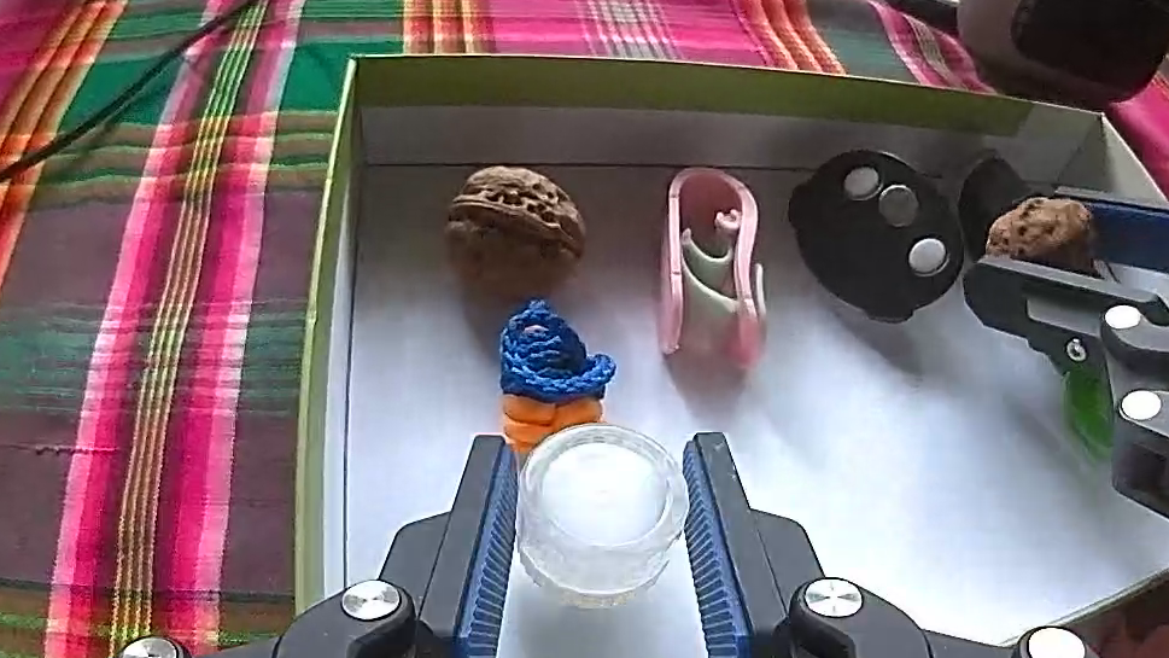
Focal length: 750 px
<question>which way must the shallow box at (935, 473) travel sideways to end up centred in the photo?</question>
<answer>left</answer>
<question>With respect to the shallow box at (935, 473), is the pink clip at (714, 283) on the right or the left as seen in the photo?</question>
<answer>left</answer>
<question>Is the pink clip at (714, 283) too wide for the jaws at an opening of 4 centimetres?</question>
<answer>no</answer>
